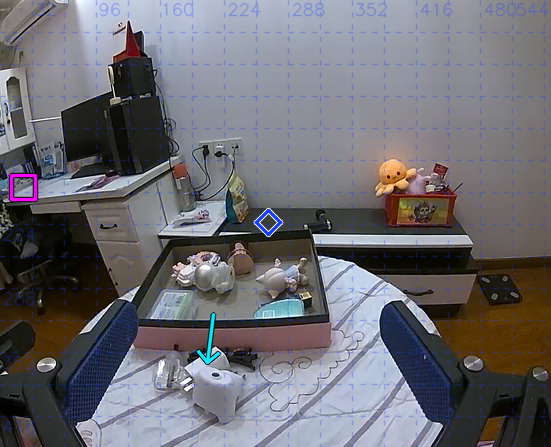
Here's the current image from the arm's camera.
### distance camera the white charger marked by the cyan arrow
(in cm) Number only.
30.7

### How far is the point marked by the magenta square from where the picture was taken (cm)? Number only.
154.9

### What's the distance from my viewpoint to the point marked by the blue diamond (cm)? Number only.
143.1

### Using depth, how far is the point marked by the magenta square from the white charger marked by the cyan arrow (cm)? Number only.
223.0

